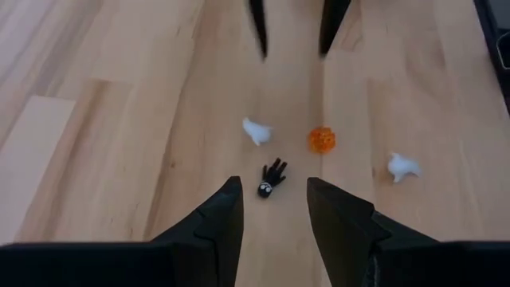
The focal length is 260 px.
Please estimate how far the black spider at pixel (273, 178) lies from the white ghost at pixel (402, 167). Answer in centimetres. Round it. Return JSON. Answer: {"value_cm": 12}
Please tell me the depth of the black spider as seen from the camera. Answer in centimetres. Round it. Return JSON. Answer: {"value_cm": 22}
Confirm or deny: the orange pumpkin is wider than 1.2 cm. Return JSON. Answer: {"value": true}
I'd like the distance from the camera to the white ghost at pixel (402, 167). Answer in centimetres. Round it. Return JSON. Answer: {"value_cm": 23}
